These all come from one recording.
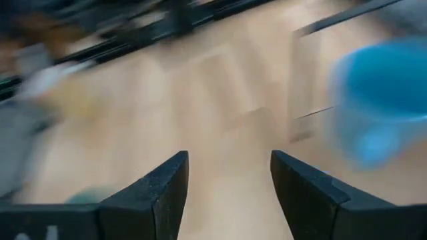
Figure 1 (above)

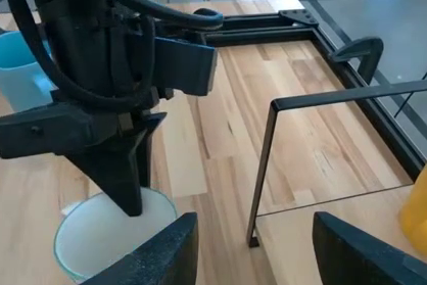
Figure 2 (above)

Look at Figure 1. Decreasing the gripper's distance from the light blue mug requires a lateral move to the right.
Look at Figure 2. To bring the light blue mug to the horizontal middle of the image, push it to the right.
